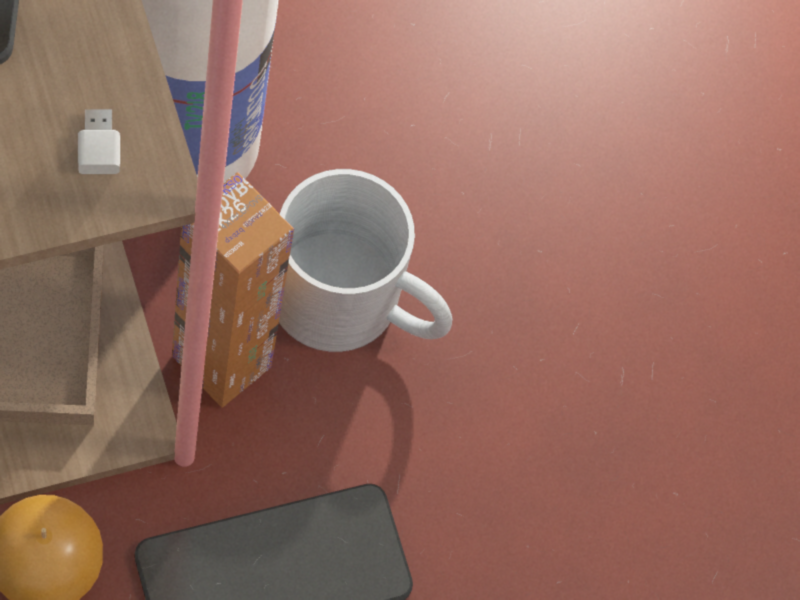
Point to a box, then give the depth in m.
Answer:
(238, 290), 1.352 m

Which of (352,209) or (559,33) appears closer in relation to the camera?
(352,209)

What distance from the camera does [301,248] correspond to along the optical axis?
1.55 meters

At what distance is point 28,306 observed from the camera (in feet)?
4.93

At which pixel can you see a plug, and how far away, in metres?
(98, 144), 1.187 metres

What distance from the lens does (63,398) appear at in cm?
148.3

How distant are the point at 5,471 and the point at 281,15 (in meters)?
0.34

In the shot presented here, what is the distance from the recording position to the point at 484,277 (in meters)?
1.56

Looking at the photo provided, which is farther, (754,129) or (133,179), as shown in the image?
(754,129)

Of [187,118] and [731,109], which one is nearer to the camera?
[187,118]

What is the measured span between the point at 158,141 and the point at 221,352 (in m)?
0.26

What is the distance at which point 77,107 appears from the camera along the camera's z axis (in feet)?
3.95

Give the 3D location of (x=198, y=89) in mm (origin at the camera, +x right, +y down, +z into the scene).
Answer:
(-109, -114, 1421)

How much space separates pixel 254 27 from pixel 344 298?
0.546 feet

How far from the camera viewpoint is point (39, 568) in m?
1.40

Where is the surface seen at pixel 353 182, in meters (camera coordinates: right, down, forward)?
(-0.026, -0.067, 1.487)

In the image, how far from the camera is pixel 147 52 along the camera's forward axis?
1.22 meters

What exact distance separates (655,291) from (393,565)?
239 mm

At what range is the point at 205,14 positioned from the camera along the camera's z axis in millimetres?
1347
